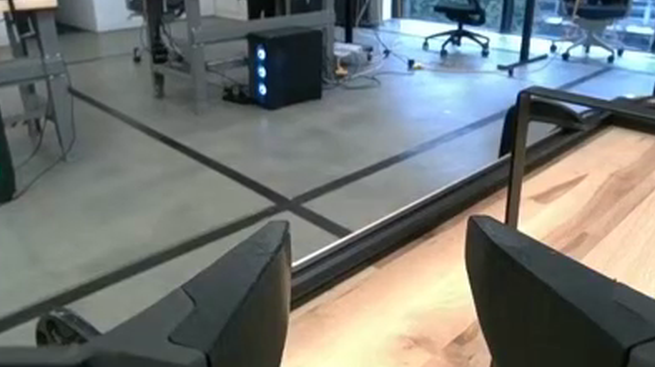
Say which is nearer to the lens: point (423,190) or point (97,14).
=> Point (423,190).
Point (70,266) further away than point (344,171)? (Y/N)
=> N
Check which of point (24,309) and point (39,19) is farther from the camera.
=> Probably point (39,19).
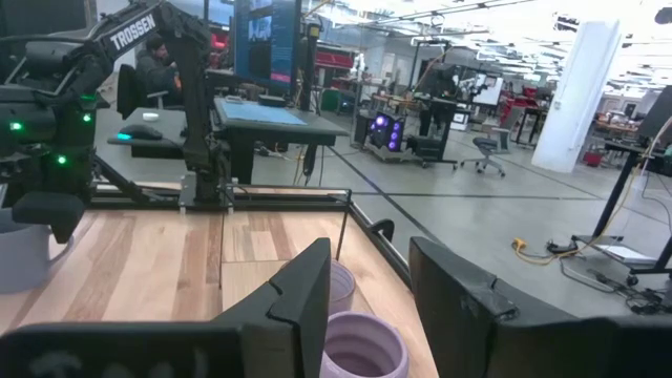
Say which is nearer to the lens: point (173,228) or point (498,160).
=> Point (173,228).
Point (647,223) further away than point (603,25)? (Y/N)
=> N
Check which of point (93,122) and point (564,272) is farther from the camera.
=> Probably point (564,272).
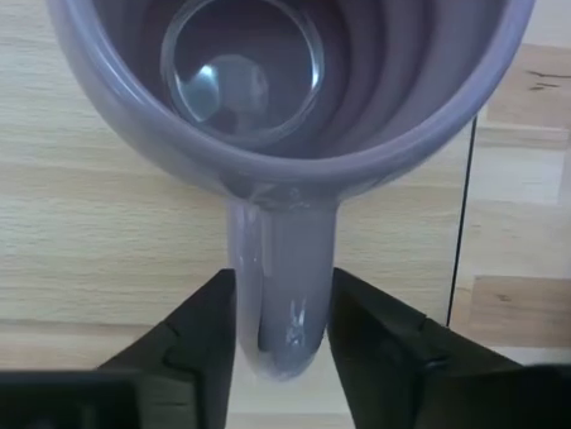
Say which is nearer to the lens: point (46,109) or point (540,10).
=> Point (46,109).
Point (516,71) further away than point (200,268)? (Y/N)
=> Y
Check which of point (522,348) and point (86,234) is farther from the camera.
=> Probably point (522,348).
